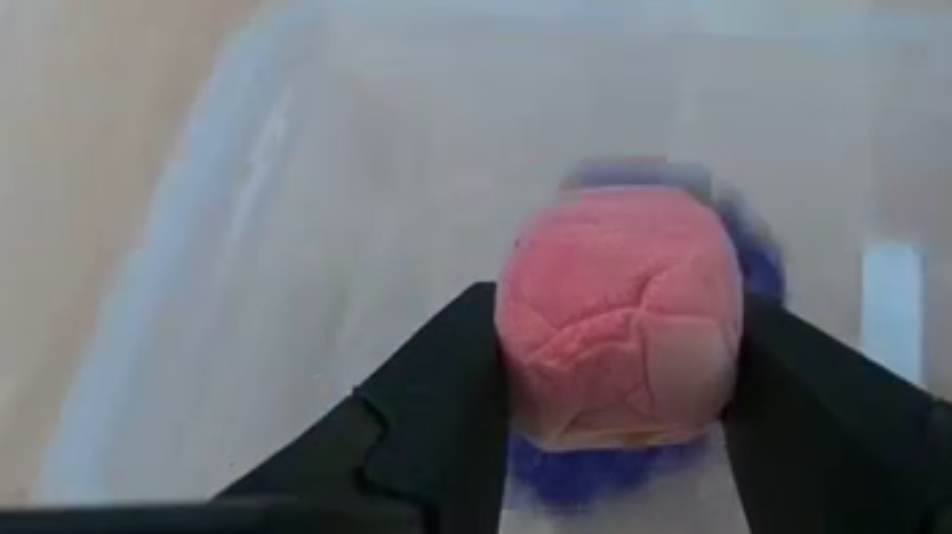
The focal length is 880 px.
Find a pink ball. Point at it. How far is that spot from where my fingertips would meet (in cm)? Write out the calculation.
Where the fingertips would meet: pixel (625, 336), depth ≈ 11.0 cm
Pink ball: pixel (619, 296), depth ≈ 8.7 cm
Ahead = object depth - fingertip depth = 8.7 - 11.0 = -2.3 cm
Right of the fingertips ≈ -0.3 cm
Down from the fingertips ≈ -0.8 cm
Distance = √(ahead² + right² + down²) = √((-2.3)² + (-0.3)² + (-0.8)²) = 2.5 cm
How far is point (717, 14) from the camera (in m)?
0.223
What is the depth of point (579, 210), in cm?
9.5
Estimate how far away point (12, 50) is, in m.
0.249
